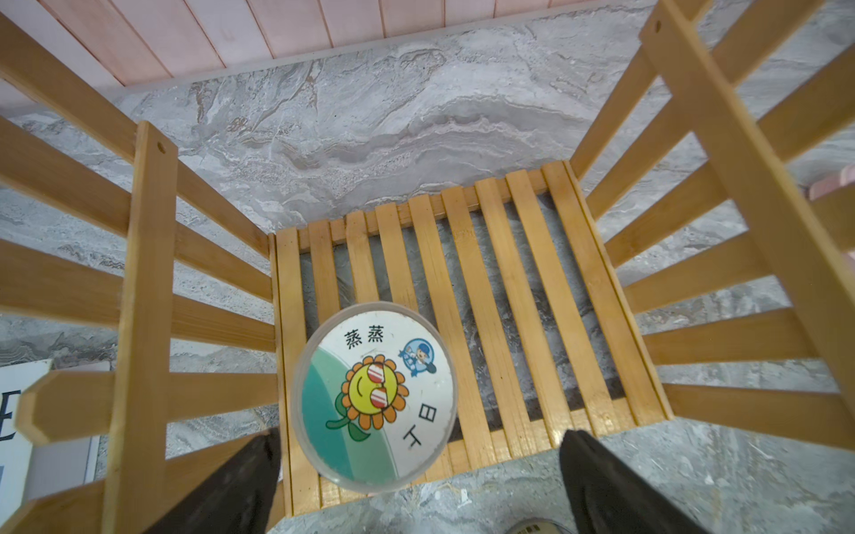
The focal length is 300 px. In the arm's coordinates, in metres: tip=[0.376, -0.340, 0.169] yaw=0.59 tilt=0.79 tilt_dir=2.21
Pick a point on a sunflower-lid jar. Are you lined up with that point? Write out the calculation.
Sunflower-lid jar: pixel (377, 398)
Where the gripper would land if lowered vertically: (424, 421)
Gap right in the image ≈ -0.022 m
Gap up in the image ≈ 0.010 m
Image right, in the arm's axes = (cos(yaw), sin(yaw)) = (cos(0.59), sin(0.59)) = (0.831, 0.556)
Image up, in the arm's axes = (-sin(yaw), cos(yaw)) = (-0.556, 0.831)
Move = gap right × image right + gap up × image up = -0.022 × (0.831, 0.556) + 0.010 × (-0.556, 0.831) = (-0.024, -0.004) m
Target = tip + move = (0.376, -0.340) + (-0.024, -0.004) = (0.352, -0.344) m
Length of the move = √((-0.024)² + (-0.004)²) = 0.024 m
Lined up (within 0.02 m)? 0.024 ≥ 0.02, so no
